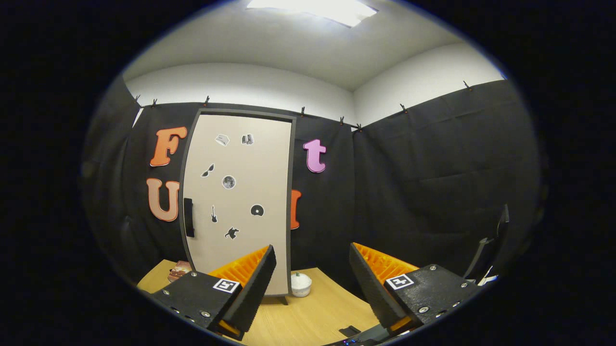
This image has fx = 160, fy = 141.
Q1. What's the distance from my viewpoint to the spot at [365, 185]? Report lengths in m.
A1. 1.094 m

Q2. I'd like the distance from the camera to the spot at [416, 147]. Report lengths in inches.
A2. 29.6 in

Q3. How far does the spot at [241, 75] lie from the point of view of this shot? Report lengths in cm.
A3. 137.1 cm

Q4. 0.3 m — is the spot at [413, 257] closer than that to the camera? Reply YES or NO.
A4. NO

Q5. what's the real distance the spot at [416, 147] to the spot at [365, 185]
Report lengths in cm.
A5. 49.4 cm

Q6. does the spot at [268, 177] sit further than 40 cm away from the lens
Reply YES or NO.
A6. YES

